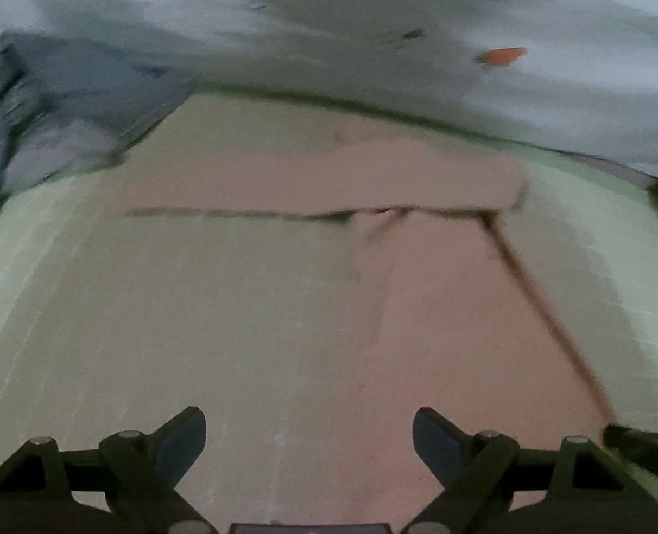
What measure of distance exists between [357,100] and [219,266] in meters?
0.375

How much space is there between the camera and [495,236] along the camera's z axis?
15.83 inches

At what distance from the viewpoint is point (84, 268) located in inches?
13.11

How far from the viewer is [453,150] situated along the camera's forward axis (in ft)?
1.840

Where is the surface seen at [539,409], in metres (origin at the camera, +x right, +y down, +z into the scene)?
(0.176, 0.112, 0.286)

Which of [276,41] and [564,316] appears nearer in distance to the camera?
[564,316]

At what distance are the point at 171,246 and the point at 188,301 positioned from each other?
72 mm

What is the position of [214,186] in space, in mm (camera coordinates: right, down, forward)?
(-126, -92, 432)

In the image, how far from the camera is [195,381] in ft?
0.896

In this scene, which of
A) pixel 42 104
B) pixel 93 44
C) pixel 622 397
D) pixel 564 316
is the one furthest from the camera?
pixel 93 44

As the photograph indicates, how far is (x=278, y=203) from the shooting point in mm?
420

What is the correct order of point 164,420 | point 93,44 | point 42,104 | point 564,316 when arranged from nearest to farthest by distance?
point 164,420
point 564,316
point 42,104
point 93,44

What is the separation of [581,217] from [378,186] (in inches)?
12.82

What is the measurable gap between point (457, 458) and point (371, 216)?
0.316 meters

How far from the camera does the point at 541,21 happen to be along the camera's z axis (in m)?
0.408

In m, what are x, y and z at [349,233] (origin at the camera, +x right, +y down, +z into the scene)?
(0.020, -0.034, 0.400)

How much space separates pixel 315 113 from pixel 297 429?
47.5 centimetres

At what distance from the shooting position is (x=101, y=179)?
0.429 metres

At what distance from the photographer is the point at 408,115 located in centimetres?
59.3

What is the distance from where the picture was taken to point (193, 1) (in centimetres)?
46.7

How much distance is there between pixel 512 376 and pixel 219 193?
34.2 centimetres

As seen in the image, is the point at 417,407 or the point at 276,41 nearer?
the point at 417,407

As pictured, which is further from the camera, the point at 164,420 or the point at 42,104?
the point at 42,104
